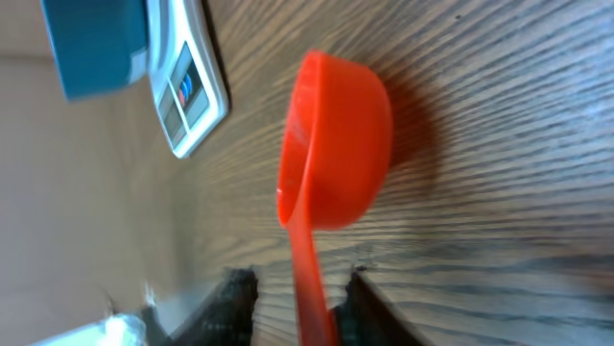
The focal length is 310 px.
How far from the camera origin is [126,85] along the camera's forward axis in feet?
0.924

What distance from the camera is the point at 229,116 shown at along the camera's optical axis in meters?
0.247

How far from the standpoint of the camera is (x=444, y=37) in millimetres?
101

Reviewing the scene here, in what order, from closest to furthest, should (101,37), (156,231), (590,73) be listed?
(590,73) → (101,37) → (156,231)

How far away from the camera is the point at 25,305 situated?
0.809m

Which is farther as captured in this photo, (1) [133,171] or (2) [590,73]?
(1) [133,171]

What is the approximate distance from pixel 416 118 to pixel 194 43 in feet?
0.601

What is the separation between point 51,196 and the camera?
33.64 inches

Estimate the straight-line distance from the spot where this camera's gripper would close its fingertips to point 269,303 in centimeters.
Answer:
16.9

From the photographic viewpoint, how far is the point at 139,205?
2.531 ft

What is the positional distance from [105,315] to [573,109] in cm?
113.5

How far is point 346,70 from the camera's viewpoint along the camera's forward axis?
0.099 m

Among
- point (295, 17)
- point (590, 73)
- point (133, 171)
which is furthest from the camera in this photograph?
point (133, 171)

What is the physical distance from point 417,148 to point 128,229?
3.415 feet

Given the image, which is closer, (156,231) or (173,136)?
(173,136)

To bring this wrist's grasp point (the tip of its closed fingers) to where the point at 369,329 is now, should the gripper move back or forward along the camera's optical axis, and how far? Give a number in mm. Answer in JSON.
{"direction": "back", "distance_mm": 29}

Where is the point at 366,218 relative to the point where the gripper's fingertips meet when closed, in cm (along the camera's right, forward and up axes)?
(2.8, 4.9, 1.3)

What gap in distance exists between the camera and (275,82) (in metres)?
0.185

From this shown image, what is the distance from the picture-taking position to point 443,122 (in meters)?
0.106

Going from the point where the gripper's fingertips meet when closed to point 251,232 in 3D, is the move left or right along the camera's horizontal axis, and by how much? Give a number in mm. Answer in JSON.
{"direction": "left", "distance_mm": 42}

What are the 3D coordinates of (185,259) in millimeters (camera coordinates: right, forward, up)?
(-178, 465, -132)

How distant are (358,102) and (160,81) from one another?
0.281 m

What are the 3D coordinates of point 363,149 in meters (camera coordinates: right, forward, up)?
(0.018, 0.093, 0.007)

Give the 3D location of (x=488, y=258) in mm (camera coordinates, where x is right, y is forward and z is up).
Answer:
(60, 101, -28)

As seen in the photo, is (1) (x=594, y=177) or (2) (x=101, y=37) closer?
(1) (x=594, y=177)

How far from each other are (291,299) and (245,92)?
0.484 feet

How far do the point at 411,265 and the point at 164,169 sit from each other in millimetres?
430
